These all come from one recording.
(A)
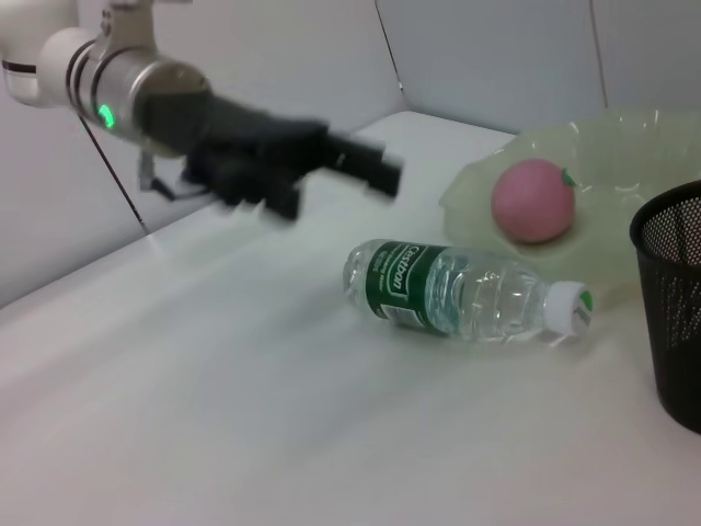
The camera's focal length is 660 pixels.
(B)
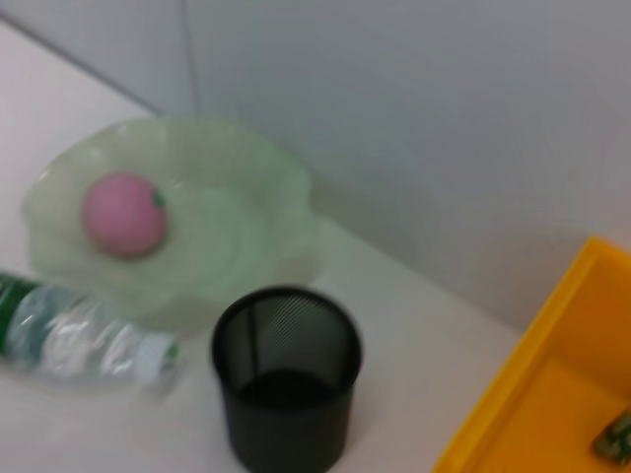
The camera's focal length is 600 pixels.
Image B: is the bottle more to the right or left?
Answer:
left
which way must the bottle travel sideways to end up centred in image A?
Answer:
left
